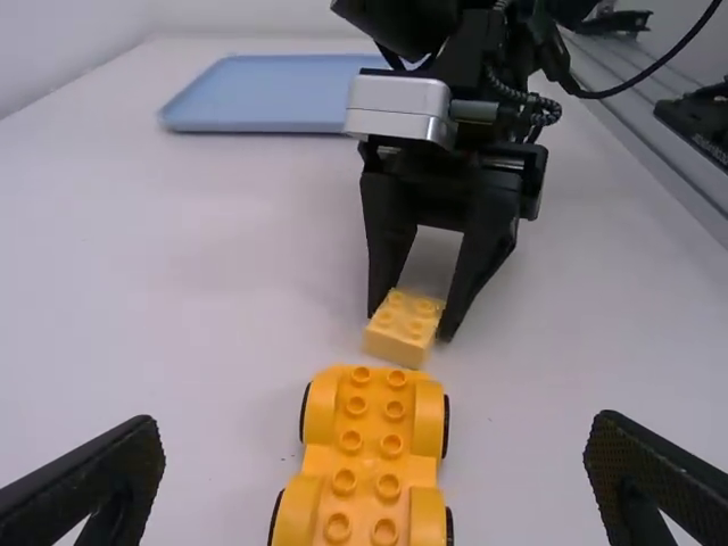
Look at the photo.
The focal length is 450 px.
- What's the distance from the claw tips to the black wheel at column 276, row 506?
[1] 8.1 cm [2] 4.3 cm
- [1] 8.1 cm
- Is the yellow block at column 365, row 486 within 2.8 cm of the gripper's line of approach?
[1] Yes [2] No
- [2] No
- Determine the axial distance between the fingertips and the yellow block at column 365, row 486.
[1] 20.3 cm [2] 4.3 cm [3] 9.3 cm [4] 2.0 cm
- [2] 4.3 cm
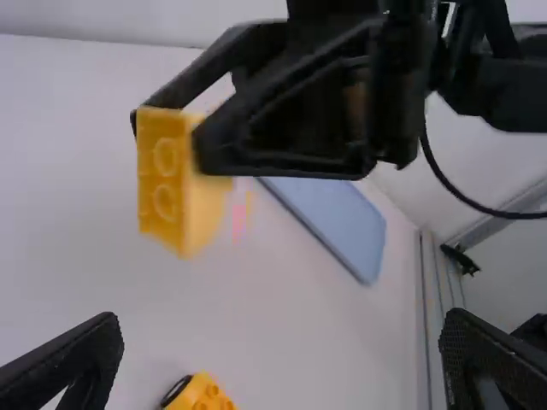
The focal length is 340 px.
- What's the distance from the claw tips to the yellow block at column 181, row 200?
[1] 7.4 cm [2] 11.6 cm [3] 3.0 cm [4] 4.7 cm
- [4] 4.7 cm
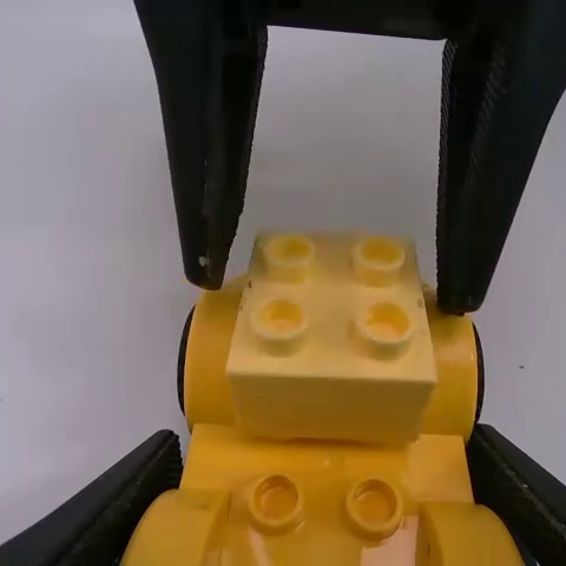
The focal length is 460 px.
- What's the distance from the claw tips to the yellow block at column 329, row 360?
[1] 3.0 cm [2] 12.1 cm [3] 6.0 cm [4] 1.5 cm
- [1] 3.0 cm
